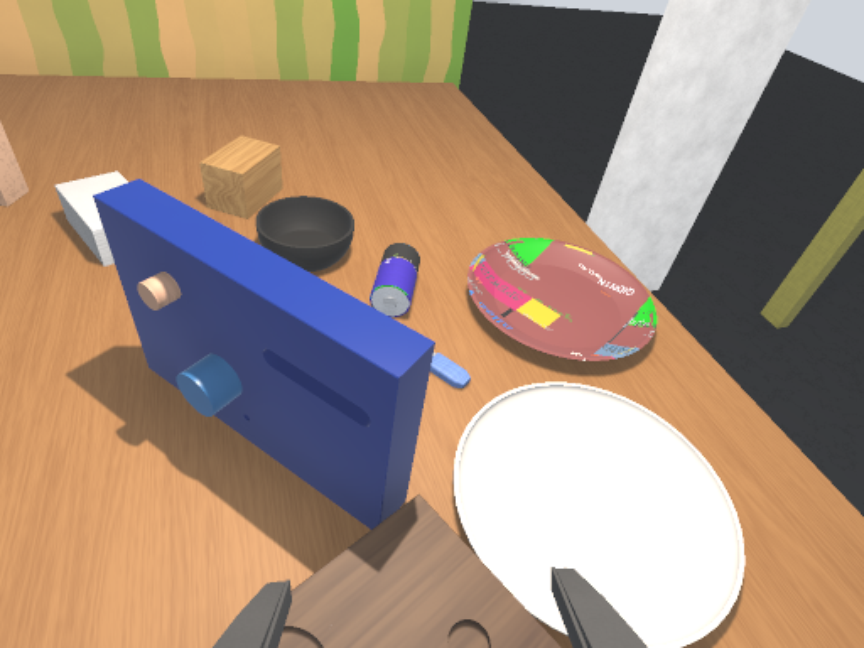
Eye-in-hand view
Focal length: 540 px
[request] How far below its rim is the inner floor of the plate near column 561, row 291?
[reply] approx. 1.3 centimeters
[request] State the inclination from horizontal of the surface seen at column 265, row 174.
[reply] approx. 90°
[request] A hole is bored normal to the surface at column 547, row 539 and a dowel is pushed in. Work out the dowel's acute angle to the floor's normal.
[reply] approx. 0°
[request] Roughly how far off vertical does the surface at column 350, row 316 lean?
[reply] approx. 90°
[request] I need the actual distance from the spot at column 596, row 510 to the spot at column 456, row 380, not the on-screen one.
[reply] approx. 12.5 centimeters
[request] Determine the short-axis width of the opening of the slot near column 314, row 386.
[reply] approx. 1.2 centimeters
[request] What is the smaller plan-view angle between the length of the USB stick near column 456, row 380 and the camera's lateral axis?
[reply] approx. 38°
